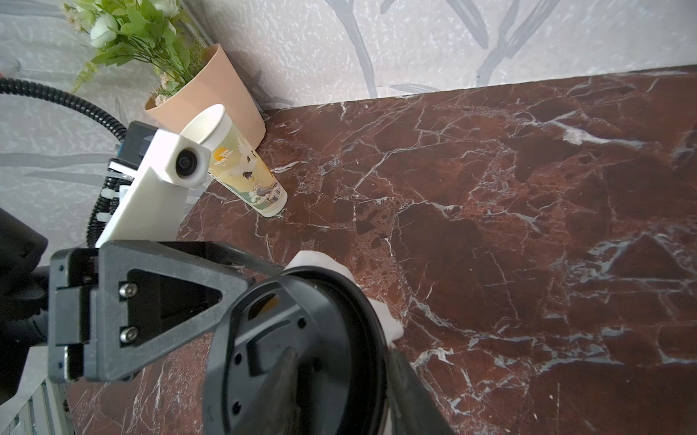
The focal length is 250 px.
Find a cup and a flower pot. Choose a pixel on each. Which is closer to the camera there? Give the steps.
Cup: pixel (238, 168), depth ≈ 36.0 cm
Flower pot: pixel (216, 86), depth ≈ 48.6 cm
Comparison: 36.0 < 48.6
Closer: cup
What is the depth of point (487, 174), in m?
0.307
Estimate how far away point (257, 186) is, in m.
0.393
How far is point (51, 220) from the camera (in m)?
0.470
